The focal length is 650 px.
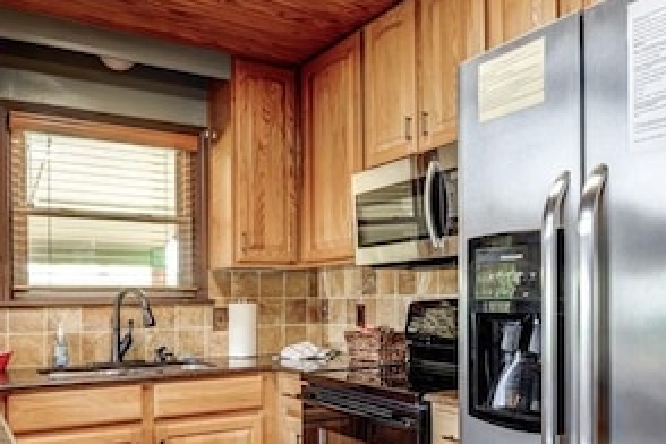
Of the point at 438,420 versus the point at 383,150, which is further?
the point at 383,150

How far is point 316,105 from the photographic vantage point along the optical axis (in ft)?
10.9

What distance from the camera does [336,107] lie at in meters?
3.14

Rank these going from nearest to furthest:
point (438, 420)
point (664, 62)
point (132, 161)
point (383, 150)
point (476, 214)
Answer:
point (664, 62) → point (476, 214) → point (438, 420) → point (383, 150) → point (132, 161)

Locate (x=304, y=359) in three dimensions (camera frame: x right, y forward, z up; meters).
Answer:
(-0.14, 3.06, -0.66)

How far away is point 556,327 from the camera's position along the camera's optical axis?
1277 millimetres

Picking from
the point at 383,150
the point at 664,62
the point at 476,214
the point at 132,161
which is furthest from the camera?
the point at 132,161

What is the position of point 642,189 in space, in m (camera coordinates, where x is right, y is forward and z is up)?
(0.55, 1.20, 0.05)

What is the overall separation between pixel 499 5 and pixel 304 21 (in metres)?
0.97

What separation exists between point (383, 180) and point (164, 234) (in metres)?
1.31

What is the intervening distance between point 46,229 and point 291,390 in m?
1.38

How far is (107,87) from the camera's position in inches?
126

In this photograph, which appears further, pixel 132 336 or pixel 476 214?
pixel 132 336

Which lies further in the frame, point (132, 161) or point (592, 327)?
point (132, 161)

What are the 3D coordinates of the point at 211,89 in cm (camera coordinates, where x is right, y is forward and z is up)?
(-64, 346, 68)

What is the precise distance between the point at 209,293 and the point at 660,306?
2526 mm

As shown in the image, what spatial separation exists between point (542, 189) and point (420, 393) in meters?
0.90

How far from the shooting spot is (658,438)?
1.13 meters

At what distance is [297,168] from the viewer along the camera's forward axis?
3.39 m

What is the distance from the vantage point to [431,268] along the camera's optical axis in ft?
9.27

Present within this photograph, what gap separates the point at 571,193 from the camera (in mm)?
1326

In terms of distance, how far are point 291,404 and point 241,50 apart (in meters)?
1.71

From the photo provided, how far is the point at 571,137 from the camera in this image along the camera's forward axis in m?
1.36
